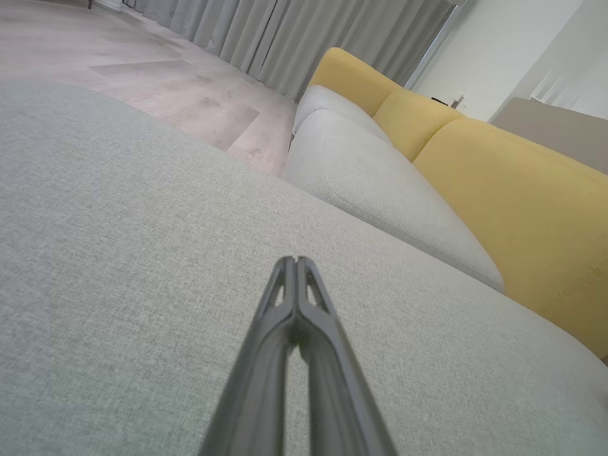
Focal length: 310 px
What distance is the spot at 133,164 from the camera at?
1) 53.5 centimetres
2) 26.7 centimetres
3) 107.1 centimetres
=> 2) 26.7 centimetres
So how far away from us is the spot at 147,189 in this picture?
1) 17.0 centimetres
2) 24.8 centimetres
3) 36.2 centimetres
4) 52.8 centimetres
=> 2) 24.8 centimetres
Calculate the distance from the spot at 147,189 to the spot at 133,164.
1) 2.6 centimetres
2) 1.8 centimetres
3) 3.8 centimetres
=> 3) 3.8 centimetres
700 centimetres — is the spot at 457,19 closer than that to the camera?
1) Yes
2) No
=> 1) Yes
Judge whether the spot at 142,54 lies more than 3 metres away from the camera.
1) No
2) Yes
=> 1) No
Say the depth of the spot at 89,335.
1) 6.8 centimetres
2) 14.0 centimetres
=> 2) 14.0 centimetres
